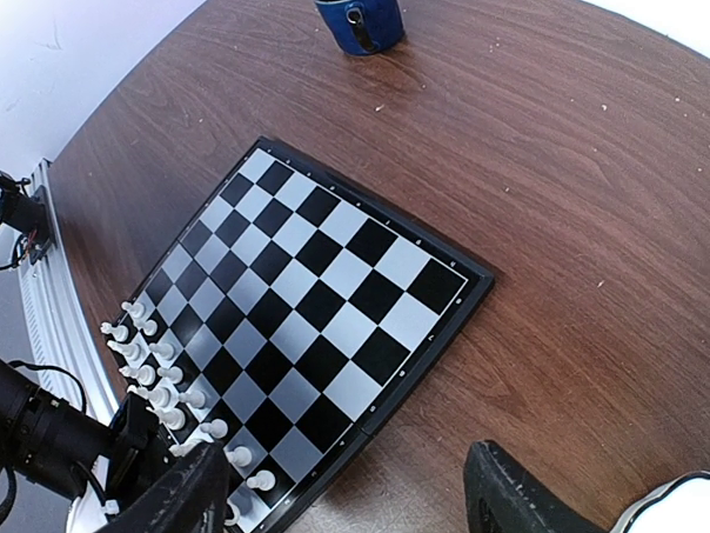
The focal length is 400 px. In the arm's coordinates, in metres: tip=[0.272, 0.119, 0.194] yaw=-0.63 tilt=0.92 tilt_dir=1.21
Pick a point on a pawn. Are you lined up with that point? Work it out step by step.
Pawn: pixel (265, 480)
Going straight down, the gripper lands at: (437, 445)
Gap right in the image ≈ -0.124 m
Gap up in the image ≈ -0.026 m
Image right, in the arm's axes = (cos(yaw), sin(yaw)) = (cos(-0.63), sin(-0.63)) = (0.808, -0.589)
Image up, in the arm's axes = (-sin(yaw), cos(yaw)) = (0.589, 0.808)
Move = gap right × image right + gap up × image up = -0.124 × (0.808, -0.589) + (-0.026) × (0.589, 0.808) = (-0.116, 0.052) m
Target = tip + move = (0.272, 0.119) + (-0.116, 0.052) = (0.156, 0.171) m
Distance to move = √((-0.116)² + 0.052²) = 0.127 m
Lined up (within 0.02 m)? 0.127 ≥ 0.02, so no
